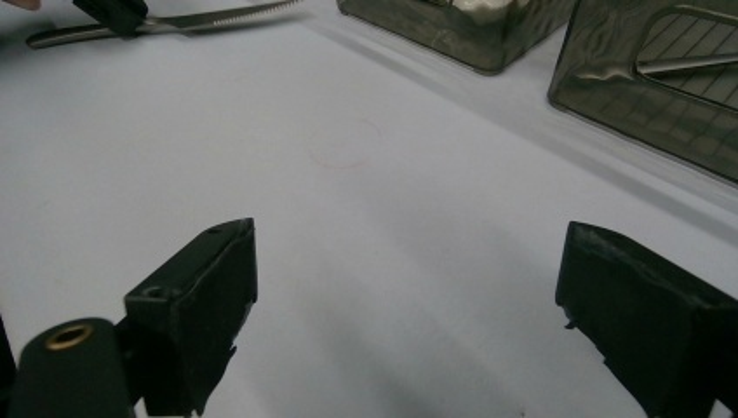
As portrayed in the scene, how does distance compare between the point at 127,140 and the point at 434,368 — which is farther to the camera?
the point at 127,140

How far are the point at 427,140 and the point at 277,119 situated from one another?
3.53 inches

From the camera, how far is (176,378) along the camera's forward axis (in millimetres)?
61

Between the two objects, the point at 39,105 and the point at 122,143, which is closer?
the point at 122,143

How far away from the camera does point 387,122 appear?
0.692 feet

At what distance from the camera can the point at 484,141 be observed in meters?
0.19

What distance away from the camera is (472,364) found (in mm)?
129

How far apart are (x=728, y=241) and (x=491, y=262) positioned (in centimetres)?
9.0

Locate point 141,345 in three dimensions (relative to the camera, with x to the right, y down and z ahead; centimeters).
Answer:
(-3.7, 2.2, 6.1)

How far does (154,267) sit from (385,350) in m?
0.11

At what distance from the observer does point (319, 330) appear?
142mm

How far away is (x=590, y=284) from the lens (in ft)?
0.28

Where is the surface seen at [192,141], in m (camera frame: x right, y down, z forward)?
(-0.103, -0.039, 0.220)

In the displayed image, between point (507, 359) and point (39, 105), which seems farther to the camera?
point (39, 105)

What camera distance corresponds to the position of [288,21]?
298mm

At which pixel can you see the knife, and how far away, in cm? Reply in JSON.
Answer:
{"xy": [218, 18], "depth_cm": 30.6}

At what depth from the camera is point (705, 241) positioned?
0.15m

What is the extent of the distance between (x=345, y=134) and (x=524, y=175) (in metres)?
0.10
